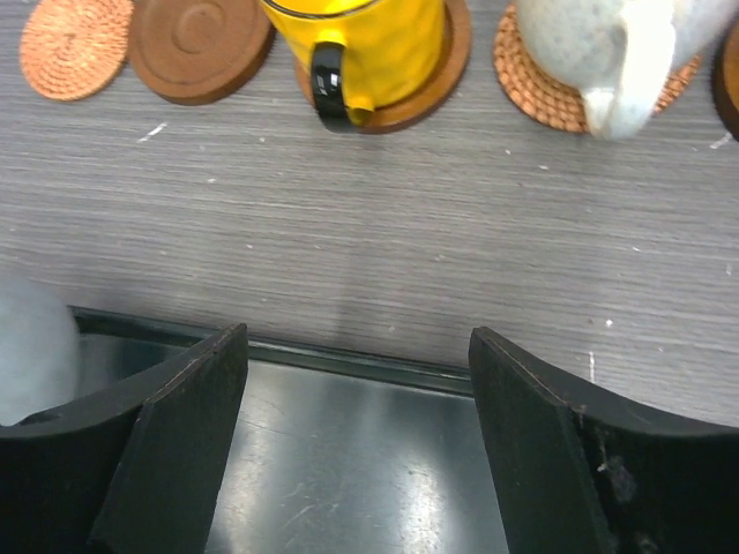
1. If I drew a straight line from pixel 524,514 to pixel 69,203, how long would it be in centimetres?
Roughly 34.3 centimeters.
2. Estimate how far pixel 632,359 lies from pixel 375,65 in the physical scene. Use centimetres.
roughly 19.5 centimeters
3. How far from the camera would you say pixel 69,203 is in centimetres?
That's 31.7 centimeters.
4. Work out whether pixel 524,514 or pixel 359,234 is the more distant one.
Looks like pixel 359,234.
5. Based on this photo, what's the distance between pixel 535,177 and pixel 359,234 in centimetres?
About 10.4 centimeters apart.
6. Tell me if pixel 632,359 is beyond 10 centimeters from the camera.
yes
